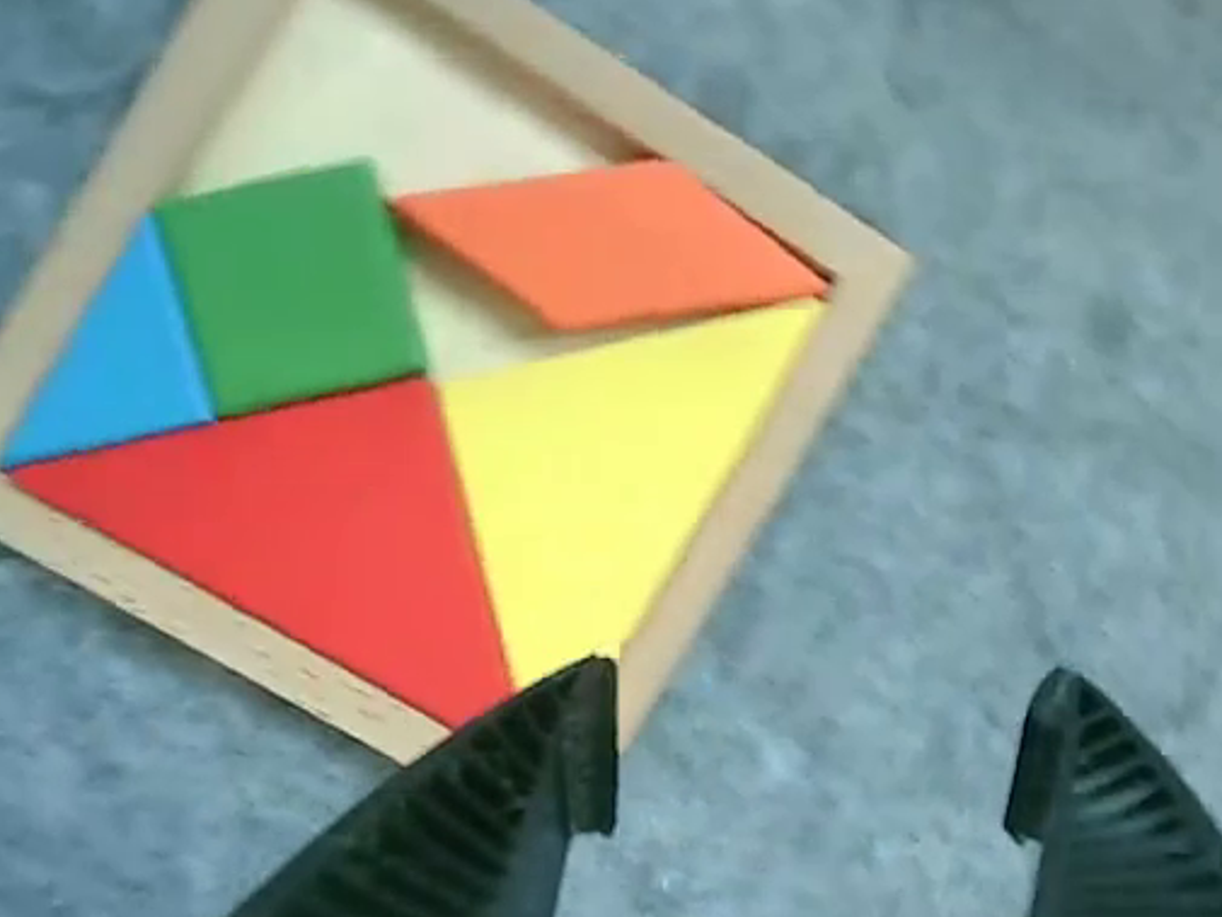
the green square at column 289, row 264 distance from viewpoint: 175 mm
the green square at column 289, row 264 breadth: 35 mm
